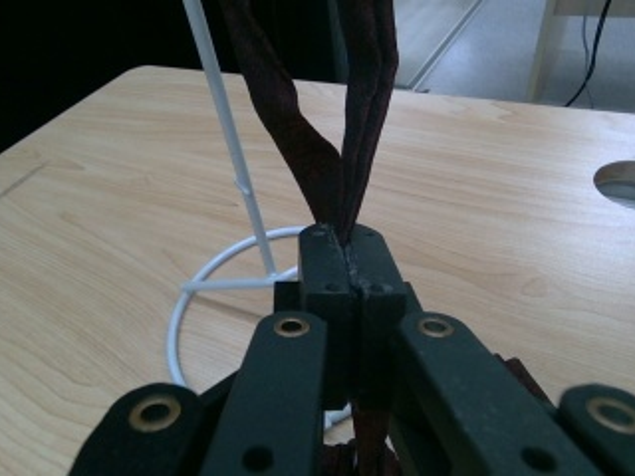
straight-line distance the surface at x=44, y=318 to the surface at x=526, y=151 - 13.8 in.
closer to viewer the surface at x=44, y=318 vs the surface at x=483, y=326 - The surface at x=483, y=326.
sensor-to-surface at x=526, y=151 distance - 12.4 in.
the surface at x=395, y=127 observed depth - 14.2 in.
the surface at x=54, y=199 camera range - 14.4 in.
